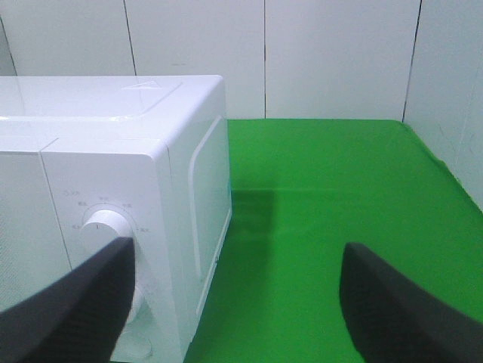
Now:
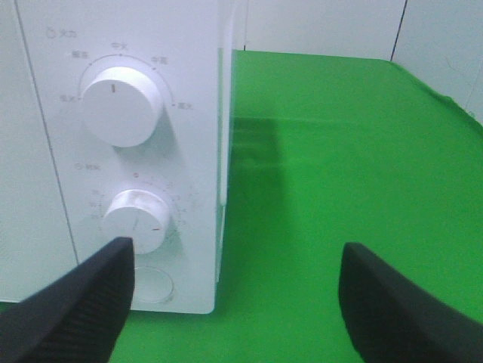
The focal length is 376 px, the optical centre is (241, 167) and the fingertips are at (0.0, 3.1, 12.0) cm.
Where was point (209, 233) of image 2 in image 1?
[171, 309]
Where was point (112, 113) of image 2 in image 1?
[98, 239]
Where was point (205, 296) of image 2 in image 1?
[176, 352]
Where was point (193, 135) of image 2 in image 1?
[152, 245]
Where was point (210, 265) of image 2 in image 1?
[176, 330]
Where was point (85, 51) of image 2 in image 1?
[85, 201]
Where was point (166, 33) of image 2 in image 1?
[129, 190]
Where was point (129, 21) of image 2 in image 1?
[108, 185]
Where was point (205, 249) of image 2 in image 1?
[170, 319]
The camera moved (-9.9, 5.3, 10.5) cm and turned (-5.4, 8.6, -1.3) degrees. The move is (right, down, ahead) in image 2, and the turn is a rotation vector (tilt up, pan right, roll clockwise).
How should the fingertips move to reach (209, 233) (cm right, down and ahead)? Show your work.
Same point in image 1: (171, 309)
Lens distortion: small
With the camera's turn undone = (171, 309) rotated by (5.4, -8.6, 1.3) degrees = (111, 272)
Disparity in x = 111 − 209 = -98 px
Pixels from centre = 111 − 241 = -130 px
Depth = (focal length × move right − pixels from centre × move ahead) / disparity = (376 × (-9.9) − (-130) × 10.5) / (-98) = (-3722.4 − (-1365)) / (-98) = -2357.4 / (-98) = 24.1 cm
Right of the camera = (x − centre x) × depth / focal length = (209 − 241) × 24.1 / 376 = -2.1 cm
Down from the camera = (y − centre y) × depth / focal length = (233 − 167) × 24.1 / 376 = 4.2 cm
From the fingertips = (right, down, depth) − fingertips = (-2.1, 4.2, 24.1) − (0.0, 3.1, 12.0) = (-2.1, 1.1, 12.1) cm
Is that point where the fingertips would close? no
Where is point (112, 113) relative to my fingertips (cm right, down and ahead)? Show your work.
Same point in image 1: (98, 239)
Lens distortion: small
With the camera's turn undone = (98, 239) rotated by (5.4, -8.6, 1.3) degrees = (30, 203)
Disparity in y = 203 − 113 = 90 px
Pixels from centre = 203 − 167 = 36 px
Depth = (focal length × move down − pixels from centre × move ahead) / disparity = (376 × 5.3 − 36 × 10.5) / 90 = (1992.8 − 378) / 90 = 1614.8 / 90 = 17.9 cm
Right of the camera = (x − centre x) × depth / focal length = (112 − 241) × 17.9 / 376 = -6.1 cm
Down from the camera = (y − centre y) × depth / focal length = (113 − 167) × 17.9 / 376 = -2.6 cm
From the fingertips = (right, down, depth) − fingertips = (-6.1, -2.6, 17.9) − (0.0, 3.1, 12.0) = (-6.1, -5.7, 5.9) cm
Is that point where the fingertips would close? no
